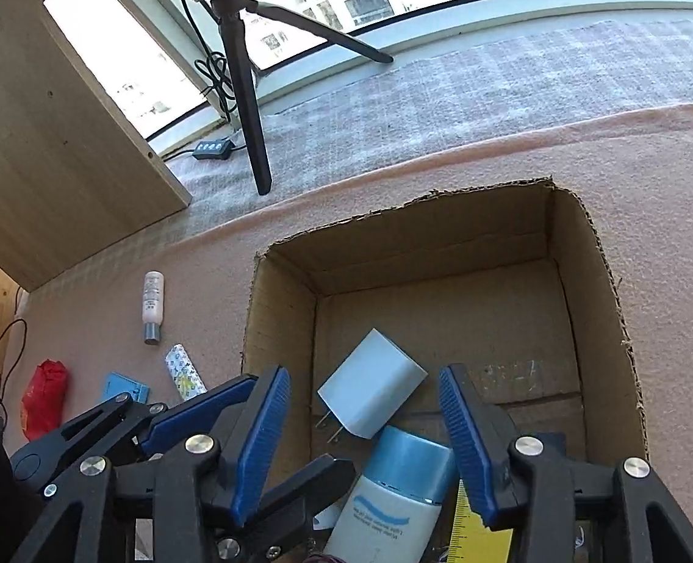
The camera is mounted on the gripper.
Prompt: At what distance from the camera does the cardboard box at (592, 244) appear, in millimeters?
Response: 133

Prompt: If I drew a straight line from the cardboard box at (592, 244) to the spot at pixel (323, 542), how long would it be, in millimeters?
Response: 200

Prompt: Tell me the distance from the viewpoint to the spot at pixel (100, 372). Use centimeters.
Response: 34.8

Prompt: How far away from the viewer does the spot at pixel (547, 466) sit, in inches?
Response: 2.6

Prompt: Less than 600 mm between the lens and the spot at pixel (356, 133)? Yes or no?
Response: yes

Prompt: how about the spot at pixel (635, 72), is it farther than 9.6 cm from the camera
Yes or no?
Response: yes

